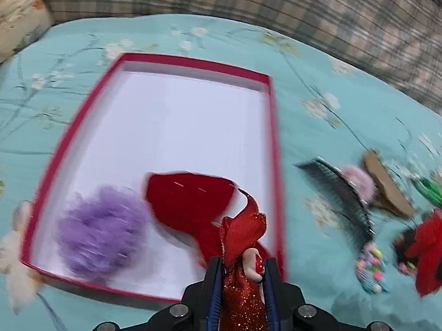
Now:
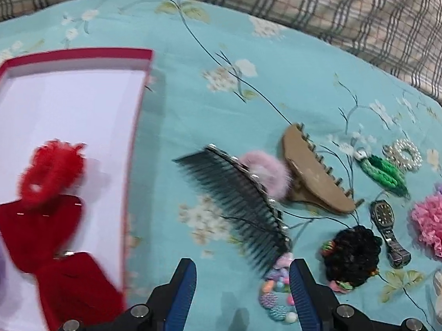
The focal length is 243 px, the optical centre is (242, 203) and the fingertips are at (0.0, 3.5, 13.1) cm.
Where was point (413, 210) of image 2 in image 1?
out of view
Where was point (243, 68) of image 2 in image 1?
[330, 101]
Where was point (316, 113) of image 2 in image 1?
[382, 142]
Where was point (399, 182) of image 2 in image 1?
out of view
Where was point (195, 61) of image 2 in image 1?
[295, 90]
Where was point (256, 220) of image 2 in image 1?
[351, 216]
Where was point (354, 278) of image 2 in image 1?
[417, 262]
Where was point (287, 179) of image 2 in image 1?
[373, 187]
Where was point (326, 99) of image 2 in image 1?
[389, 131]
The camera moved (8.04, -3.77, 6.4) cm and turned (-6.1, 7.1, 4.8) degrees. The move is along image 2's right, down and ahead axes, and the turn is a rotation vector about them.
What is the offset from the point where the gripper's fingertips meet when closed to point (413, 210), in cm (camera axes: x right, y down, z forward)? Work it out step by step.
In image 1: out of view, so can't triangulate
Depth by eye ≈ 24.1 cm
Right of the camera ≈ 20.8 cm
Down from the camera ≈ 0.9 cm
Offset = (right, down, depth) − fingertips = (20.8, 0.9, 24.1) − (0.0, 3.5, 13.1) = (20.8, -2.6, 11.0) cm
If I closed now, would that point be between the fingertips? no
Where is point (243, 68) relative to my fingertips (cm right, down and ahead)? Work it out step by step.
In image 1: (330, 101)
Lens distortion: too large to triangulate
Depth by eye ≈ 27.3 cm
Right of the camera ≈ 0.2 cm
Down from the camera ≈ -16.9 cm
Offset = (right, down, depth) − fingertips = (0.2, -16.9, 27.3) − (0.0, 3.5, 13.1) = (0.2, -20.4, 14.2) cm
If I closed now, would that point be between the fingertips? no
